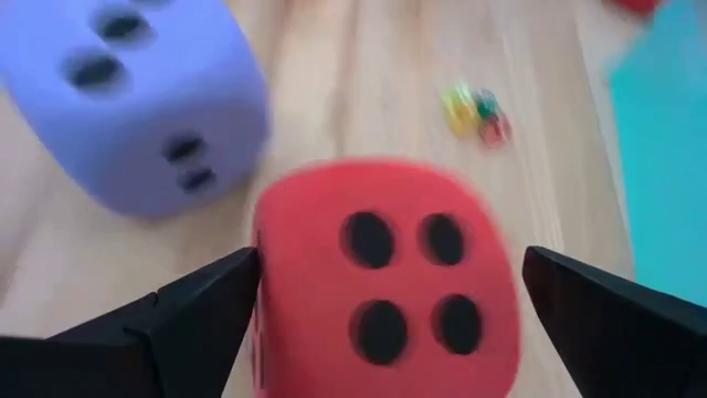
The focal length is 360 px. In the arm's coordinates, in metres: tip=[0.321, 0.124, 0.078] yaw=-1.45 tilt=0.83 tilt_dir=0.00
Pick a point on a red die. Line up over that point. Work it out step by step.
Red die: pixel (381, 281)
Spot straight below the gripper: (390, 263)
Offset right in the picture ≈ -0.004 m
Offset up in the picture ≈ -0.008 m
Picture right, in the arm's axes = (cos(yaw), sin(yaw)) = (cos(-1.45), sin(-1.45)) = (0.121, -0.993)
Picture up, in the arm's axes = (-sin(yaw), cos(yaw)) = (0.993, 0.121)
Move = offset right * picture right + offset up * picture up = -0.004 * (0.121, -0.993) + (-0.008) * (0.993, 0.121) = (-0.008, 0.003) m
Target = tip + move = (0.321, 0.124) + (-0.008, 0.003) = (0.313, 0.127) m
Length of the move = sqrt((-0.008)^2 + 0.003^2) = 0.009 m
Lined up before the move (within 0.02 m)? 0.009 < 0.02, so yes
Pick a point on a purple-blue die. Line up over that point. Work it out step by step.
Purple-blue die: pixel (133, 94)
Spot straight below the gripper: (390, 263)
Offset right in the picture ≈ -0.086 m
Offset up in the picture ≈ 0.054 m
Picture right, in the arm's axes = (cos(yaw), sin(yaw)) = (cos(-1.45), sin(-1.45)) = (0.121, -0.993)
Picture up, in the arm's axes = (-sin(yaw), cos(yaw)) = (0.993, 0.121)
Move = offset right * picture right + offset up * picture up = -0.086 * (0.121, -0.993) + 0.054 * (0.993, 0.121) = (0.043, 0.092) m
Target = tip + move = (0.321, 0.124) + (0.043, 0.092) = (0.364, 0.216) m
Length of the move = sqrt(0.043^2 + 0.092^2) = 0.102 m
Lined up before the move (within 0.02 m)? 0.102 >= 0.02, so no
